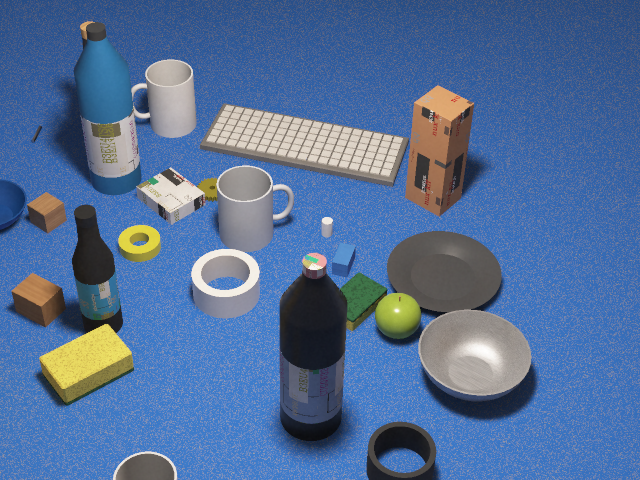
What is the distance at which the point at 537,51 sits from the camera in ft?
7.520

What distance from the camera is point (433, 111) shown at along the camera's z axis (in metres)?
1.798

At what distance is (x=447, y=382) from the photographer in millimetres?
1655

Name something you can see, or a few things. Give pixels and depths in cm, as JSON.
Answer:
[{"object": "bottle", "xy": [312, 352], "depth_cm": 145.0}, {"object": "keyboard", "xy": [306, 144], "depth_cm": 203.2}]

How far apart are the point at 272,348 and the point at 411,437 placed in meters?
0.270

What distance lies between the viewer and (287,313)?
4.692 feet

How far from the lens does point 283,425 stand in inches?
62.74

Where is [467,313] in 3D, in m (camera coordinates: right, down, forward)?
(0.222, 0.111, 1.696)

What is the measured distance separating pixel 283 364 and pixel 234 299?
245mm

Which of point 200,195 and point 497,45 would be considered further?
point 497,45

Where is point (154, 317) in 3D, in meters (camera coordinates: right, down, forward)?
(-0.256, 0.120, 1.743)

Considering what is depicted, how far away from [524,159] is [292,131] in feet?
1.391

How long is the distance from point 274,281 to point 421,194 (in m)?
0.309

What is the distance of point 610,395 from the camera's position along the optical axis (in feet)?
5.414

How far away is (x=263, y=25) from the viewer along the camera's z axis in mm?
2341

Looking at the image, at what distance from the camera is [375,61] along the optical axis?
7.398 feet

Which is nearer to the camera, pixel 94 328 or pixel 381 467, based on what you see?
pixel 381 467

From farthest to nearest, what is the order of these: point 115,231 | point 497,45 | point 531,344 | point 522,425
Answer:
point 497,45, point 115,231, point 531,344, point 522,425
